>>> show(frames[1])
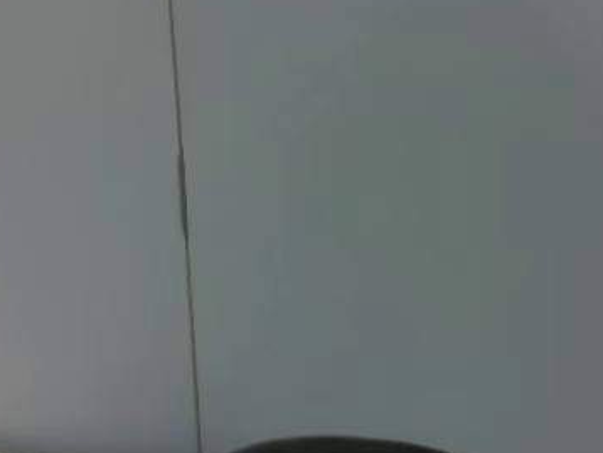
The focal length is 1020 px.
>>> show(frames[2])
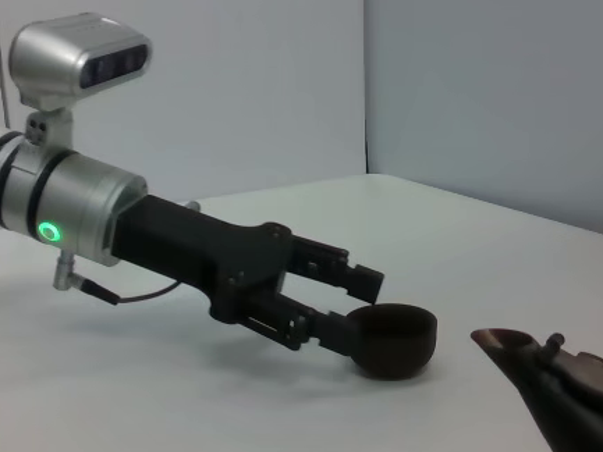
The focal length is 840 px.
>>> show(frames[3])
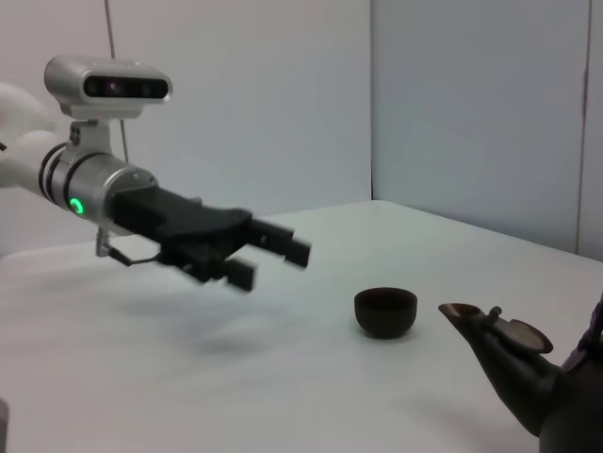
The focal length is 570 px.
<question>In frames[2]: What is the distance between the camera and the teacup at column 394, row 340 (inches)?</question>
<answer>Looks like 17.8 in.</answer>
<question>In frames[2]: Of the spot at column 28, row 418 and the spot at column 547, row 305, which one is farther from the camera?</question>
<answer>The spot at column 547, row 305 is more distant.</answer>
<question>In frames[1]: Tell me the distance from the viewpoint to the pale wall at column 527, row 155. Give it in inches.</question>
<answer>19.3 in from the camera.</answer>
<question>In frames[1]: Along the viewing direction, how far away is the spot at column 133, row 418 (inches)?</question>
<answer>26.4 in.</answer>
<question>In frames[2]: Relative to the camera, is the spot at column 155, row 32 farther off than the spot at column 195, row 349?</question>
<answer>Yes.</answer>
